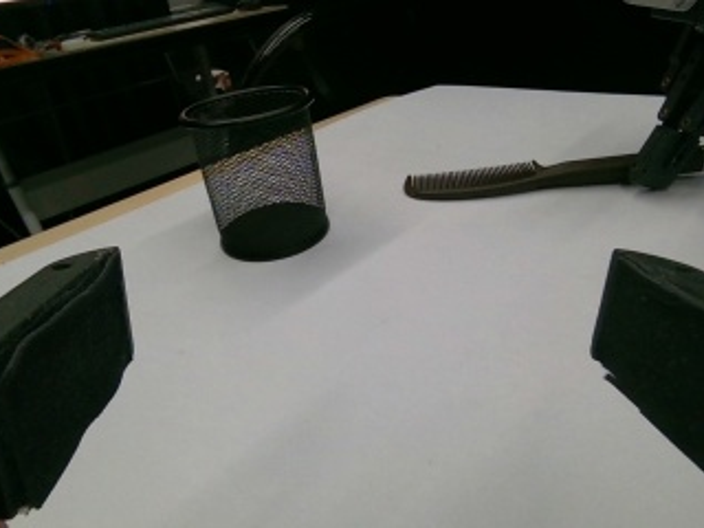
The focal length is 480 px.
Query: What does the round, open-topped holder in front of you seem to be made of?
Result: It seems to be made of black metal mesh.
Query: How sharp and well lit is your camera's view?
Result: Slightly soft, with a dark background
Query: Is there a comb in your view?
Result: Yes, there is a dark comb in view.
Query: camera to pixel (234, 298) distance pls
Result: Maybe 0.293 metres.
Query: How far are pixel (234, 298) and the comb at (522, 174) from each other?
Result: Straight line: 0.240 metres.
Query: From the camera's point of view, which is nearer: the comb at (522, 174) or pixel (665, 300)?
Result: The nearer one is pixel (665, 300).
